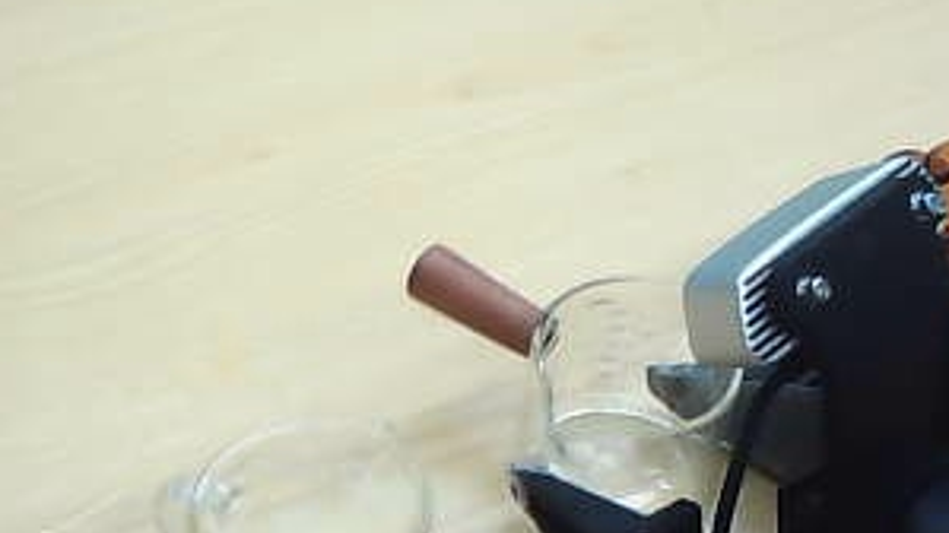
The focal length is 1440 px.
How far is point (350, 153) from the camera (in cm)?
56.1
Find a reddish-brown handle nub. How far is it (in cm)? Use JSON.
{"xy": [461, 290], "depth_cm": 43.4}
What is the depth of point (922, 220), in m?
0.34
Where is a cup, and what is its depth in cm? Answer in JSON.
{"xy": [306, 518], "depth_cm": 43.1}
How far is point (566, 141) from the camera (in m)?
0.57
